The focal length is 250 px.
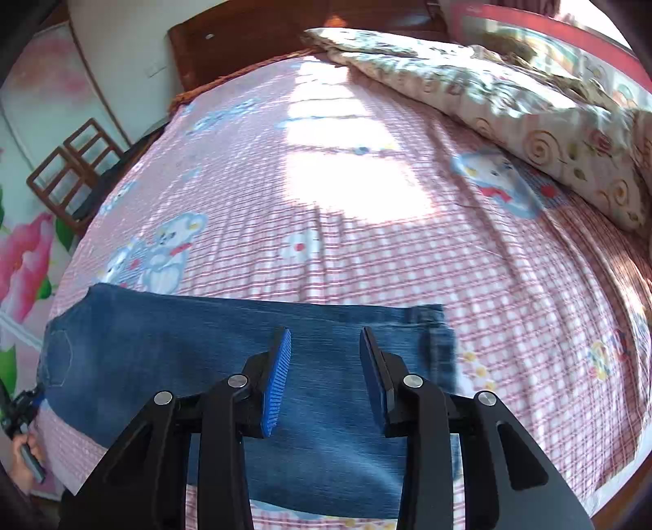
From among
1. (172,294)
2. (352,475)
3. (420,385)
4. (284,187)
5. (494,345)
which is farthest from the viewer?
(284,187)

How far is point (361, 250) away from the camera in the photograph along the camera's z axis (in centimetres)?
26.0

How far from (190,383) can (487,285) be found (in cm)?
30.1

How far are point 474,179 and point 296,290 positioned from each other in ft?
0.880

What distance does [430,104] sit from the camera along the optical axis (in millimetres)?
401

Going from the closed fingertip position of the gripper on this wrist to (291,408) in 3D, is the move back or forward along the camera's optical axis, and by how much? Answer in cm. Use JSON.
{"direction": "forward", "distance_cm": 5.1}

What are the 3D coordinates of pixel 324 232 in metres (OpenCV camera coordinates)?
(0.000, -0.045, 0.283)

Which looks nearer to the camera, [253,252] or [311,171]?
[253,252]

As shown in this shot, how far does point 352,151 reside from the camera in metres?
0.372

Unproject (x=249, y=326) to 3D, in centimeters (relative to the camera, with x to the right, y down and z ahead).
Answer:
(-7.2, 5.1, 22.7)

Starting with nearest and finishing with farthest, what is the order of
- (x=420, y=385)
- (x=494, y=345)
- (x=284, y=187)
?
(x=420, y=385), (x=494, y=345), (x=284, y=187)

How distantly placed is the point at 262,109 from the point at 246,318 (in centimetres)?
65.4

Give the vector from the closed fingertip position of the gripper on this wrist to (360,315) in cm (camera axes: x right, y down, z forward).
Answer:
(3.0, 0.0, 8.6)

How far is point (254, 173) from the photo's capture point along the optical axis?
1.305 ft

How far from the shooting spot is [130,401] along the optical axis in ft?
0.649

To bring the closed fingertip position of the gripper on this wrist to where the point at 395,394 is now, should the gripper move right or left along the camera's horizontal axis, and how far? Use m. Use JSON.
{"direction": "right", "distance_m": 0.022}

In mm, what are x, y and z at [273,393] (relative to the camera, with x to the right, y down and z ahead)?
(-18, 41, 78)

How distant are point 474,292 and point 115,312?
459 mm

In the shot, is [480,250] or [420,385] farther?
[480,250]

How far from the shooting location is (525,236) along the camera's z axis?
214mm

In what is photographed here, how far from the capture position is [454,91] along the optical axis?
328mm

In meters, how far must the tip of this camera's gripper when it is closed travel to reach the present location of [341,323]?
0.086

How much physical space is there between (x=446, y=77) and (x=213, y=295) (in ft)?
1.873

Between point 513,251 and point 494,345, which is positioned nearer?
point 494,345

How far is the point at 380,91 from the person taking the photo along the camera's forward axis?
537mm

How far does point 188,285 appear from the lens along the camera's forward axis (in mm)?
286

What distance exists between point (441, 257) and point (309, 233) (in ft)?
0.485
